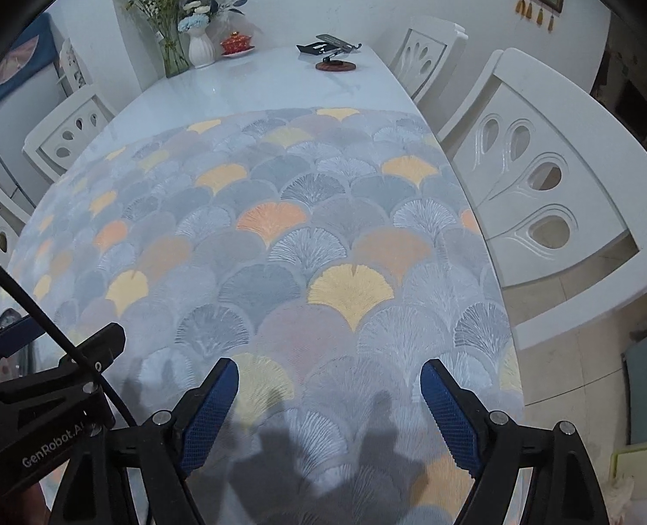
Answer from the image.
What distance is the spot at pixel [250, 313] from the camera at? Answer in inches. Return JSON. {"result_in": 6.8}
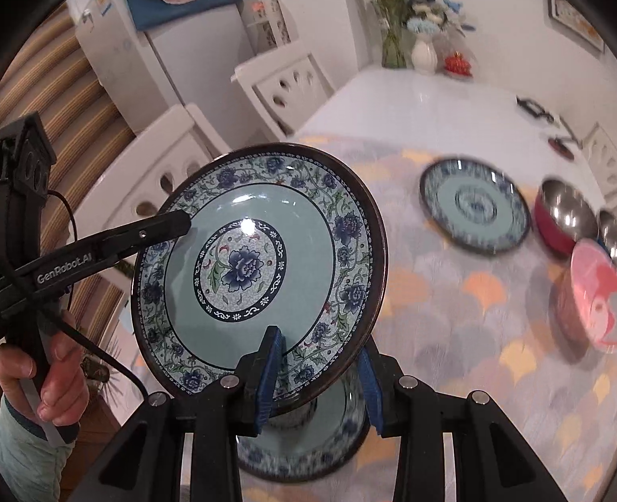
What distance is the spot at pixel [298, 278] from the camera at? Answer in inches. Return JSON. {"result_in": 5.2}
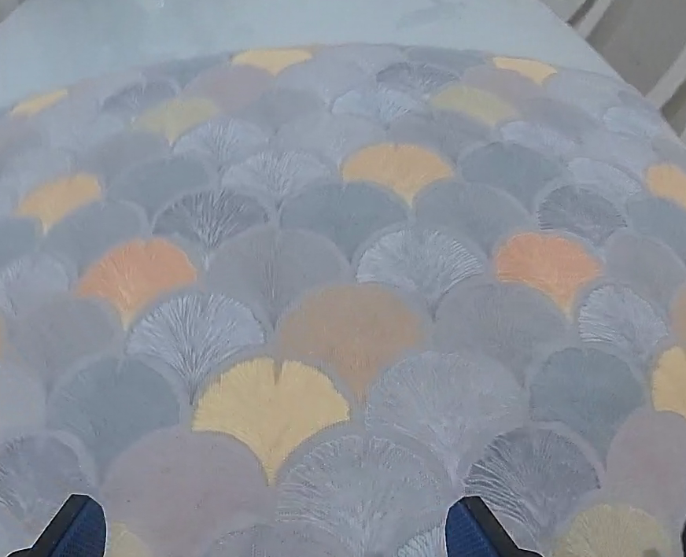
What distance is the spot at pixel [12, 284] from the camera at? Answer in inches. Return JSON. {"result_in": 8.1}
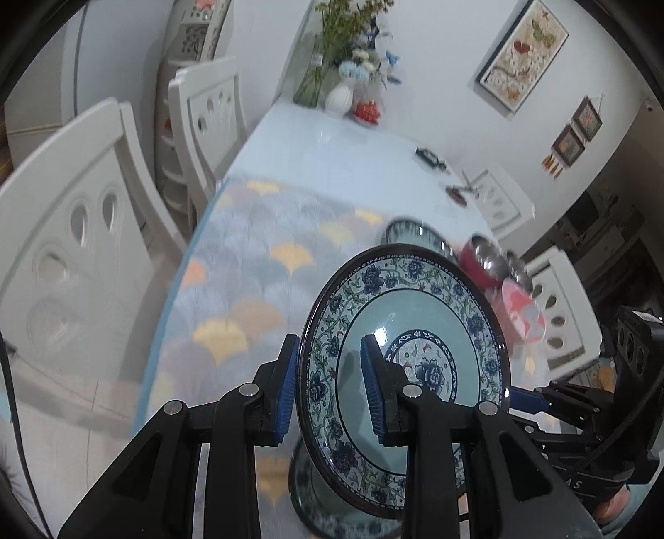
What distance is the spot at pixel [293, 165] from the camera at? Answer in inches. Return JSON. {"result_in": 18.9}
